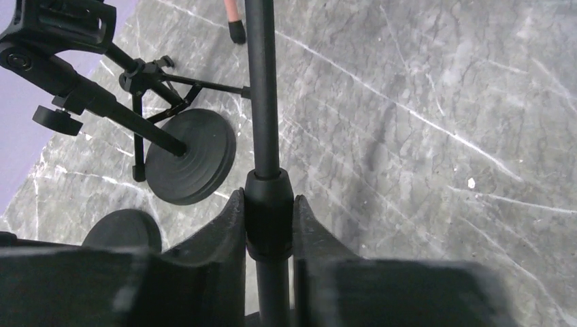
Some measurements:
Tell me the along-axis distance from the gripper's tips to the small tripod at (54, 26). Reply in plain English.

Depth-wise, along the approach, the small tripod at (54, 26) lies in front of the fingers by 0.089 m.

For alignment with the small tripod at (54, 26), what lateral step should the arm take? Reply in plain English.

To line the gripper up with the small tripod at (54, 26), it needs to move 0.132 m left.

